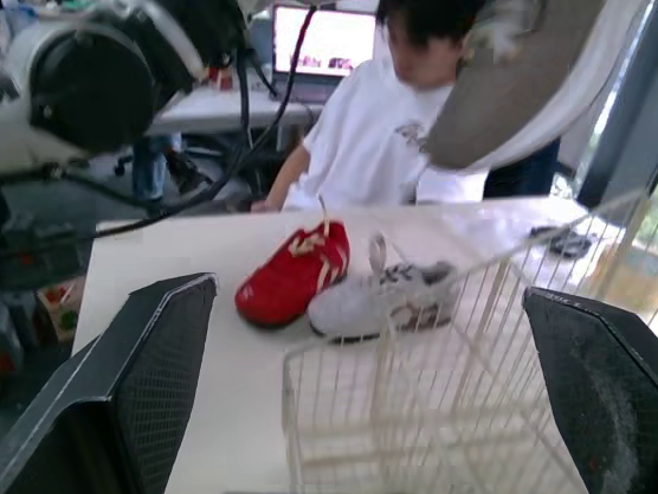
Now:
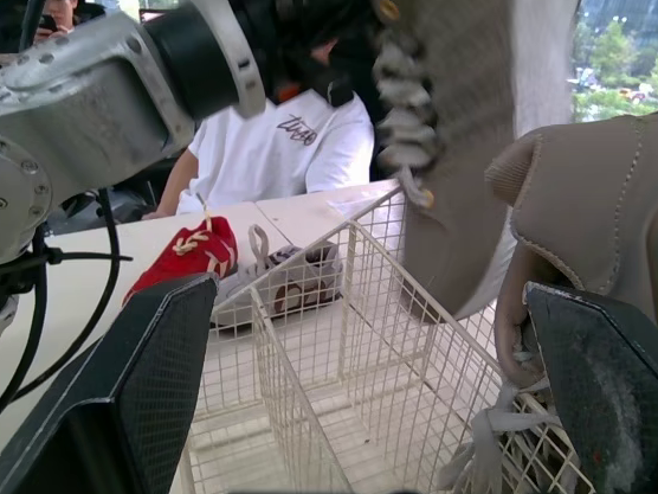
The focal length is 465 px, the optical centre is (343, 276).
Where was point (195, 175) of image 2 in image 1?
[306, 170]
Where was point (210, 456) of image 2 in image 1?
[312, 475]
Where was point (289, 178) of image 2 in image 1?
[399, 184]
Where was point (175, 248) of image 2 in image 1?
[291, 248]
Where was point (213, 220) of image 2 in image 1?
[331, 224]
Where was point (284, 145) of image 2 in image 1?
[399, 150]
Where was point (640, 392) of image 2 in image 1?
on the gripper
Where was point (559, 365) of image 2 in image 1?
on the gripper
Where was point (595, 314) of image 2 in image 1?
on the gripper
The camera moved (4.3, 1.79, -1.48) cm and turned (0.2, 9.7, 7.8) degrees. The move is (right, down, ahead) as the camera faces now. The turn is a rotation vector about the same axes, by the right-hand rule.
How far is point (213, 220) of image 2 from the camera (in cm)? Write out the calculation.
Match in image 1: (331, 224)
Lens distortion: small
Corrected for the turn = (331, 224) rotated by (-0.2, -9.7, -7.8) degrees = (244, 232)
Disparity in x = 244 - 213 = 31 px
Pixels from centre = 244 - 343 = -99 px
Depth = (focal length * move right - pixels from centre * move ahead) / disparity = (465 * 4.3 - (-99) * (-1.48)) / 31 = (1999.5 - 146.52) / 31 = 1852.98 / 31 = 59.8 cm
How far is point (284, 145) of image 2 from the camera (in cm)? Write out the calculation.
Match in image 1: (399, 150)
Lens distortion: small
Corrected for the turn = (399, 150) rotated by (-0.2, -9.7, -7.8) degrees = (303, 151)
Disparity in x = 303 - 284 = 19 px
Pixels from centre = 303 - 343 = -40 px
Depth = (focal length * move right - pixels from centre * move ahead) / disparity = (465 * 4.3 - (-40) * (-1.48)) / 19 = (1999.5 - 59.2) / 19 = 1940.3 / 19 = 102.1 cm
